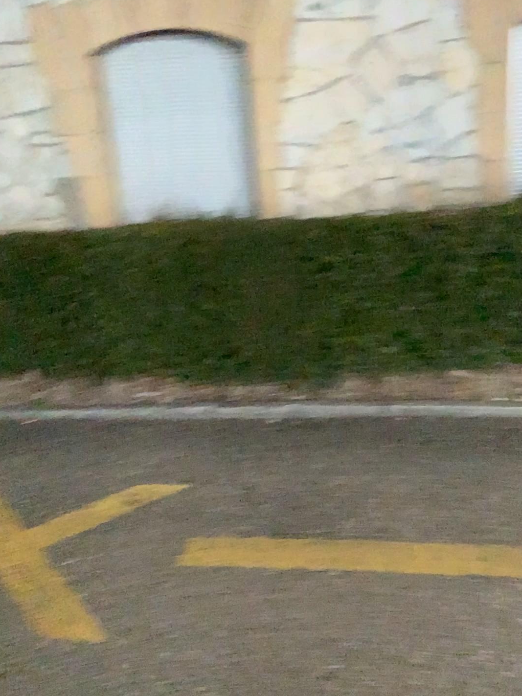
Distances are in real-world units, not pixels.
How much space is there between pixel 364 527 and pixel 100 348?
61.6 inches

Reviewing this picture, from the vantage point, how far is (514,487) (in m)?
2.66

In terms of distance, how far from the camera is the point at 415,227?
3.11m

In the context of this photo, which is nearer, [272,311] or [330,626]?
[330,626]

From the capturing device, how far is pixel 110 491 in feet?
9.54

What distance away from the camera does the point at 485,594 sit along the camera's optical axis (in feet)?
7.16

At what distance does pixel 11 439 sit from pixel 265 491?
4.11ft

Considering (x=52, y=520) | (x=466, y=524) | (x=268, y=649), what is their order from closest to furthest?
1. (x=268, y=649)
2. (x=466, y=524)
3. (x=52, y=520)

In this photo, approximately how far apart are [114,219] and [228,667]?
2304 mm

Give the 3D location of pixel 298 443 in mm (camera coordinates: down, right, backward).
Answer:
(380, 148, -3103)

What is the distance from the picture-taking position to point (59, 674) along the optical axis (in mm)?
2079

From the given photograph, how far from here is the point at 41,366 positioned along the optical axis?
12.0ft

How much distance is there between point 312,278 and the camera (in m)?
3.25

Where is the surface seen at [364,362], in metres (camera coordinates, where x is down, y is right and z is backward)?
(0.06, 0.44, -3.34)

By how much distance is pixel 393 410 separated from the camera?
10.8 feet

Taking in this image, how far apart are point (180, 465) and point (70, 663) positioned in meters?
1.02

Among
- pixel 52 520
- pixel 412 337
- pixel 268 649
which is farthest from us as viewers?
pixel 412 337

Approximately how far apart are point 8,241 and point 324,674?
236 centimetres

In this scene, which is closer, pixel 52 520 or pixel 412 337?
pixel 52 520

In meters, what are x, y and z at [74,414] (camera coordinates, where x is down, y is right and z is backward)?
(0.30, -0.85, -3.56)

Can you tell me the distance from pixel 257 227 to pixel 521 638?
1.89 metres

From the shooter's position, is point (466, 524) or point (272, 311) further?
point (272, 311)

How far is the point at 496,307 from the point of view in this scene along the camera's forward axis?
3.13 meters
